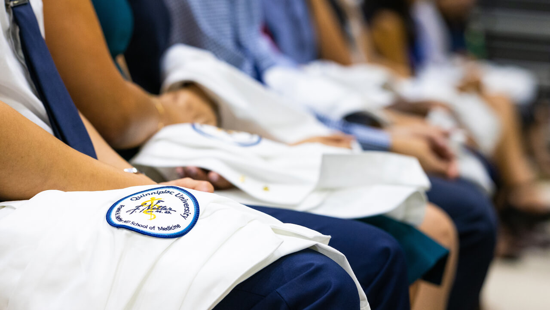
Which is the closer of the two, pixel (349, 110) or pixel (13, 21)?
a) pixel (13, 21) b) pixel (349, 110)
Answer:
a
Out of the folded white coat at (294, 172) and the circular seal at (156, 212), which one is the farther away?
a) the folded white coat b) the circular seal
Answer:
a
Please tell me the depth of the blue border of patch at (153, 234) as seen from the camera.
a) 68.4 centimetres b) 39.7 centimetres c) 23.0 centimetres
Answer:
a
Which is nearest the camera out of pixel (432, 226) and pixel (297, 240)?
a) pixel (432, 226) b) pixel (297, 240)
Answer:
b
